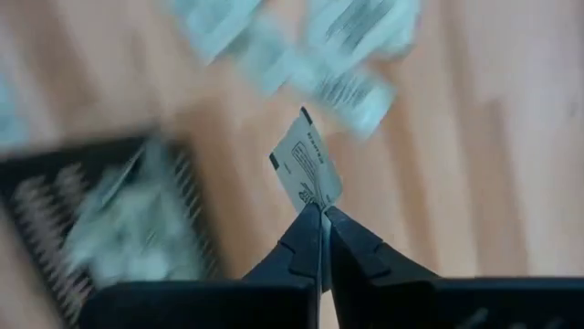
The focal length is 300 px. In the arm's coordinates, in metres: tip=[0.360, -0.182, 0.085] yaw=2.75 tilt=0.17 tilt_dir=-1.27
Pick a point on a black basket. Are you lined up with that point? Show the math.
Black basket: at (47, 179)
Spot straight below the gripper: (328, 161)
Offset right in the picture ≈ -0.165 m
Offset up in the picture ≈ -0.004 m
Picture right, in the arm's axes = (cos(yaw), sin(yaw)) = (cos(2.75), sin(2.75)) = (-0.924, 0.382)
Picture up, in the arm's axes = (-sin(yaw), cos(yaw)) = (-0.382, -0.924)
Move = offset right * picture right + offset up * picture up = -0.165 * (-0.924, 0.382) + (-0.004) * (-0.382, -0.924) = (0.154, -0.059) m
Target = tip + move = (0.360, -0.182) + (0.154, -0.059) = (0.514, -0.241) m
Distance to move = sqrt(0.154^2 + (-0.059)^2) = 0.165 m
Lined up (within 0.02 m)? 0.165 >= 0.02, so no
